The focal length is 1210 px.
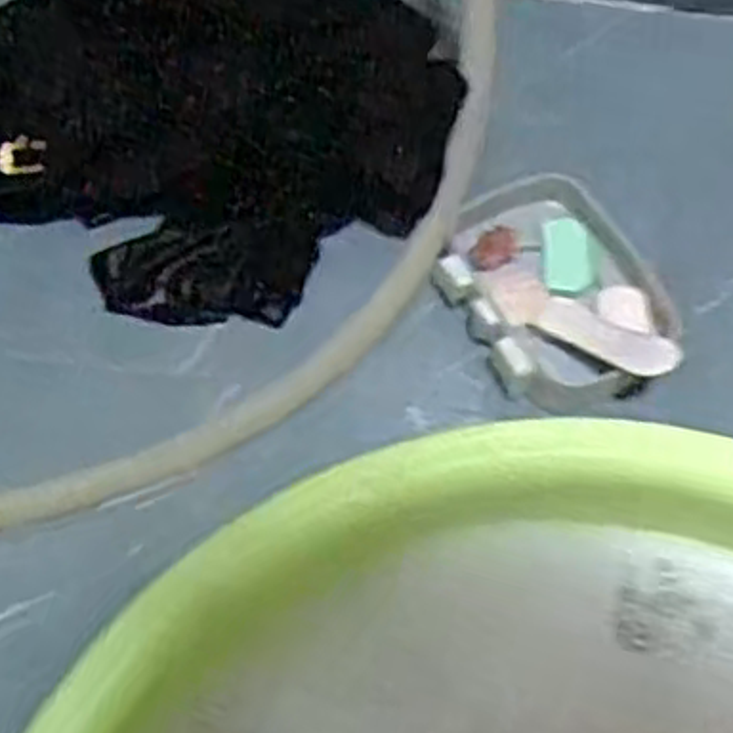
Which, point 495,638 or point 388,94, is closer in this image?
point 495,638

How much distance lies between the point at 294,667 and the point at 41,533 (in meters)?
0.21

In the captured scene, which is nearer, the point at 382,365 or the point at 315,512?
the point at 315,512

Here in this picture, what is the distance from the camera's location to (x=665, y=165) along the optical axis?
0.79m

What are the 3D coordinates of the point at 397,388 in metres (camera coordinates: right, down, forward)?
(0.016, 0.011, 0.630)

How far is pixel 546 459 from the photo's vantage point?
432 mm

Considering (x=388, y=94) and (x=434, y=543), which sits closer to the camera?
(x=434, y=543)

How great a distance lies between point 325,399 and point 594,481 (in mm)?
219

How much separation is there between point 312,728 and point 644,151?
493 mm

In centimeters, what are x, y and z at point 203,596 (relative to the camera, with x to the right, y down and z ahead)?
(-5.7, 8.0, 42.1)

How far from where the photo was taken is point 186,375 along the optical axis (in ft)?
2.07

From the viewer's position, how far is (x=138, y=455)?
1.989 ft

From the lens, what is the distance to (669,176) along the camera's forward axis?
0.79 m

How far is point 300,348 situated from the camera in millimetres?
640

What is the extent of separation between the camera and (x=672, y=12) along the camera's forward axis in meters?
0.77

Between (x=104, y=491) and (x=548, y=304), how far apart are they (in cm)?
24.8

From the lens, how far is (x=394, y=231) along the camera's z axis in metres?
0.67

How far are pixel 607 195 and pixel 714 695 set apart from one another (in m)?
0.42

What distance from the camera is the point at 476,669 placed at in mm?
423

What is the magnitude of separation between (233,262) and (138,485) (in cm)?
13.5

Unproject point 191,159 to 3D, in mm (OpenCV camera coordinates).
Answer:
(-97, -115, 669)
